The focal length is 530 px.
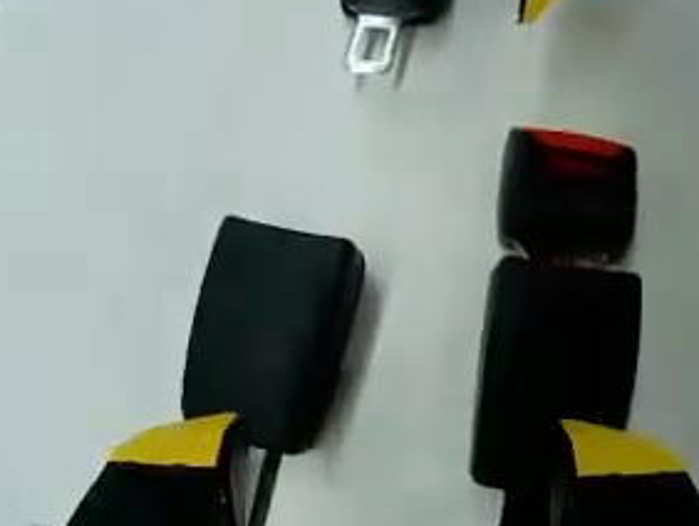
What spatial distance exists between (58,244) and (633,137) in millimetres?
269

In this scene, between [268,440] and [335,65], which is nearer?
[268,440]

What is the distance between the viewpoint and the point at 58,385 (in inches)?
7.94

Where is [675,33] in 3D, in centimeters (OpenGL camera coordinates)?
(17.1, 11.4, -21.8)

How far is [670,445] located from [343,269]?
0.139 meters

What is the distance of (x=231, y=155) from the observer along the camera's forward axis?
0.227 metres

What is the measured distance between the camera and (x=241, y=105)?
0.773ft

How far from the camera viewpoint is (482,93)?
0.724 ft

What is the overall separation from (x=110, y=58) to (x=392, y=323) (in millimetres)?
214

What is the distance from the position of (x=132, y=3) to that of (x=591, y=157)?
27.2 centimetres

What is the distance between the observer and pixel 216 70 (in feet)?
0.802

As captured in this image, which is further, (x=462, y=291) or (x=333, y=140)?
(x=333, y=140)

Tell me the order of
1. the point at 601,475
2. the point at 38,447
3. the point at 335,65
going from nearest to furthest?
the point at 601,475, the point at 38,447, the point at 335,65

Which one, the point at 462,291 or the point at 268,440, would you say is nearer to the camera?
the point at 268,440

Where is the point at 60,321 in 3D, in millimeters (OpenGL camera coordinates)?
(-129, -31, -211)

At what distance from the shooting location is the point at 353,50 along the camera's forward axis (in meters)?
0.237

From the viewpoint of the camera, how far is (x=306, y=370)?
168mm

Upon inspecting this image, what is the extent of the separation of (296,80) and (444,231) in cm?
10.2

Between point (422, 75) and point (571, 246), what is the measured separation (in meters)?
0.106

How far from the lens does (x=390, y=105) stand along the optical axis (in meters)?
0.225

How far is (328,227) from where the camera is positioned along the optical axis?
0.687 ft

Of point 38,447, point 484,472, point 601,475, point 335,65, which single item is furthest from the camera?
point 335,65

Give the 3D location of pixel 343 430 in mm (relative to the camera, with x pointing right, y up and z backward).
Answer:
(-3, -61, -184)
